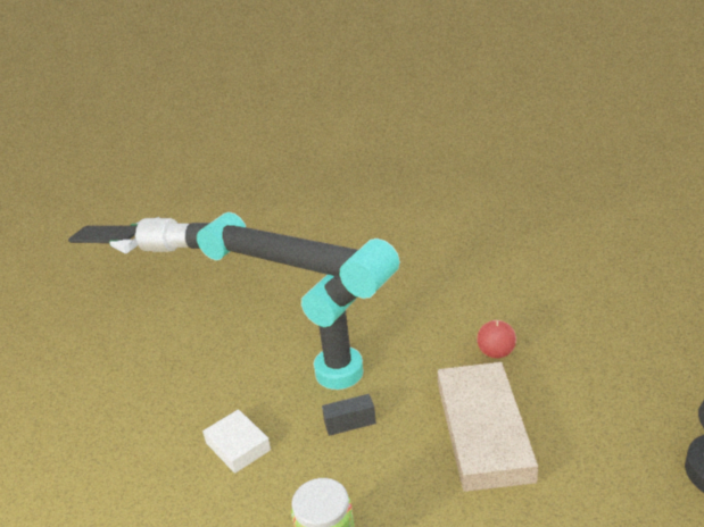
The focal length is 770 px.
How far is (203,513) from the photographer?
1.192 m

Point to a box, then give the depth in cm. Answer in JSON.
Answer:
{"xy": [237, 441], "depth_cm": 127.2}

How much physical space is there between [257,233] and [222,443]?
385mm

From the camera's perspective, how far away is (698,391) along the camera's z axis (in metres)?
1.312

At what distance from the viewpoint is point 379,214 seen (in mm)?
1902

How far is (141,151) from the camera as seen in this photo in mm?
2340

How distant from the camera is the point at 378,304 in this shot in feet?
5.232

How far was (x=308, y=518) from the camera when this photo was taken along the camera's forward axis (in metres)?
1.021

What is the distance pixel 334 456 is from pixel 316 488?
0.206 metres

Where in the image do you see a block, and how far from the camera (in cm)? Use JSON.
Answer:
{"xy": [349, 415], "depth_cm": 128.9}

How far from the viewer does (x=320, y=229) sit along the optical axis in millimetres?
1864

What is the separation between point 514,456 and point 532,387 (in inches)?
7.95

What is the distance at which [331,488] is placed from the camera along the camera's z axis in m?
1.058

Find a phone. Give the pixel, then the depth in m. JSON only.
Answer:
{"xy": [102, 234], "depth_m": 1.603}

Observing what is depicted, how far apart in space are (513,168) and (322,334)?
0.916 metres

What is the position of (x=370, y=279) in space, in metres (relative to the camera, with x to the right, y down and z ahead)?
(0.028, 0.026, 1.195)

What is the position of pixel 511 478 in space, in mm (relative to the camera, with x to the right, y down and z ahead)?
(243, 329, 1173)
